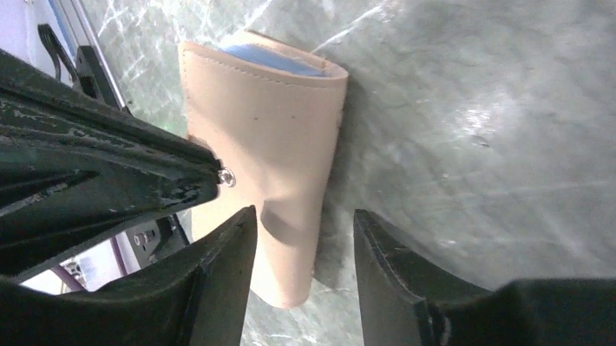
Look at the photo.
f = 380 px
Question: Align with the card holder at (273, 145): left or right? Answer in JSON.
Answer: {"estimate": "left"}

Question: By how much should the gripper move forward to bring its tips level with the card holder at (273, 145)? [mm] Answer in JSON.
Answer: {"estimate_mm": 12}

